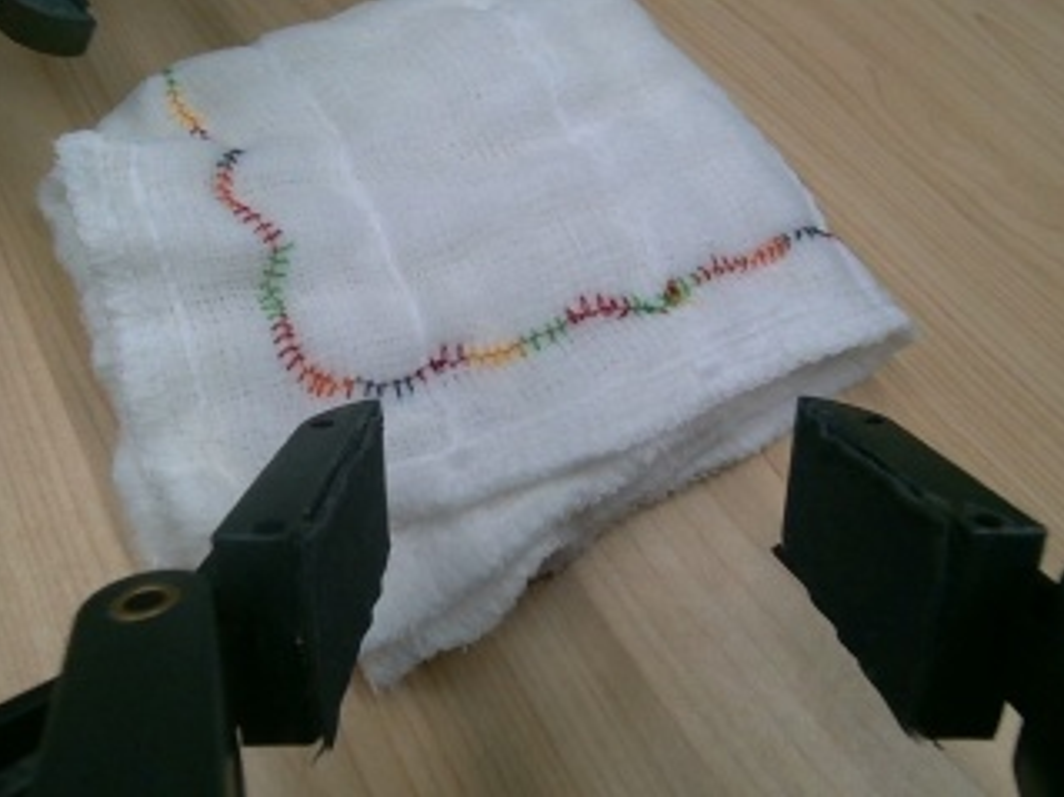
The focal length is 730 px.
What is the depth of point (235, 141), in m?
0.146
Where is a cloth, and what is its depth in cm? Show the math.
Location: (435, 205)
Edges: (121, 486), (718, 88)
Size in the image = sqrt((718 - 121)**2 + (486 - 88)**2) = 718 px
Actual size ~ 15.0 cm
Distance from the camera = focal length * actual size / size in the image = 730 * 15.0 / 718 = 15.3 cm
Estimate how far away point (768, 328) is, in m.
0.144
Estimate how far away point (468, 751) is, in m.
0.122
